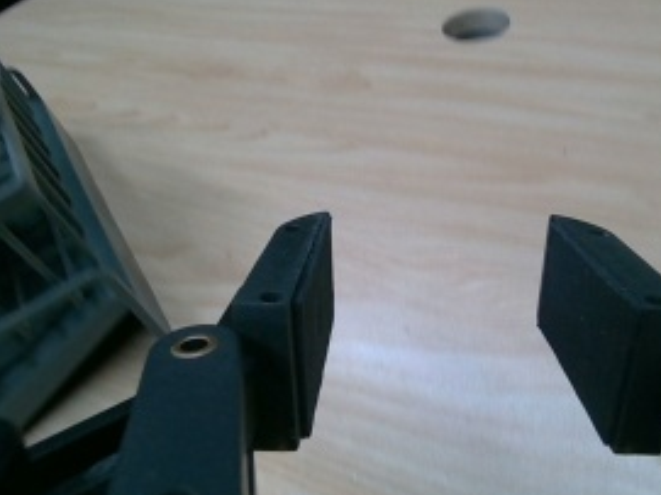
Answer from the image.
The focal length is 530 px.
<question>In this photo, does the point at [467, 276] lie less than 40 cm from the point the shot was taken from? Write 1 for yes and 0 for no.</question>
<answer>1</answer>
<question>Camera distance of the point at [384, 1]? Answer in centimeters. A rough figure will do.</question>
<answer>~44 cm</answer>
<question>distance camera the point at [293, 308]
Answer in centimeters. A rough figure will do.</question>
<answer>~8 cm</answer>
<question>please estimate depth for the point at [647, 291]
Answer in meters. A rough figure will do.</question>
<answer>~0.07 m</answer>
